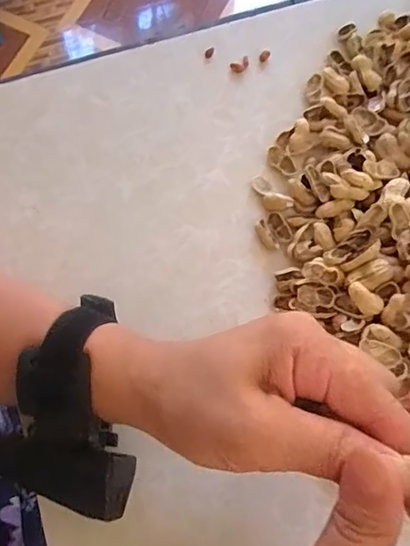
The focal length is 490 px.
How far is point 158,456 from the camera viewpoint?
0.280 metres

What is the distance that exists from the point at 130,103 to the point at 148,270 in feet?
0.400

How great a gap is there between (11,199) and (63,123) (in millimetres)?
66

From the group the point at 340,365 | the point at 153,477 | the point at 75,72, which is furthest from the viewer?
the point at 75,72

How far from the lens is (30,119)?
33.0 cm

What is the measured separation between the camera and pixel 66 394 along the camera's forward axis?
0.233 metres

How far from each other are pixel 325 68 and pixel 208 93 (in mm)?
85

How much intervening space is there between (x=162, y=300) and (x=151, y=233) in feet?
0.150

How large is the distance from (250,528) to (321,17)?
0.346 metres

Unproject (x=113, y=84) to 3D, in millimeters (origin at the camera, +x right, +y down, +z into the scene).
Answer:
(-66, -137, 341)

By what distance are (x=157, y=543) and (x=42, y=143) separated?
0.846 ft

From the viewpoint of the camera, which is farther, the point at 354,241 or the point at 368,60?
the point at 368,60

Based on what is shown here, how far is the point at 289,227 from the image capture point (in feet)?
1.053

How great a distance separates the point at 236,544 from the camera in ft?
0.906

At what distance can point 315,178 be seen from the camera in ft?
1.050

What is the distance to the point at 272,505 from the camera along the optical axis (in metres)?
0.280

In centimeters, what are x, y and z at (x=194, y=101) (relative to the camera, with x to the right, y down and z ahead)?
(-0.8, -12.4, 34.4)

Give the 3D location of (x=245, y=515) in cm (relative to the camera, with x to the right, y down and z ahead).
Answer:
(2.1, 13.2, 28.0)

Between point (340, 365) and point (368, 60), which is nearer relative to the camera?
point (340, 365)

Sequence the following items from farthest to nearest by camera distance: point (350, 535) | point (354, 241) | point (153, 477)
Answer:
point (354, 241) → point (153, 477) → point (350, 535)

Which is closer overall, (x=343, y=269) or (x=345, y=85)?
(x=343, y=269)

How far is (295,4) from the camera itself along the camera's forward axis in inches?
14.79

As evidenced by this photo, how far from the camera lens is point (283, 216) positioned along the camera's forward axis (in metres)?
0.324
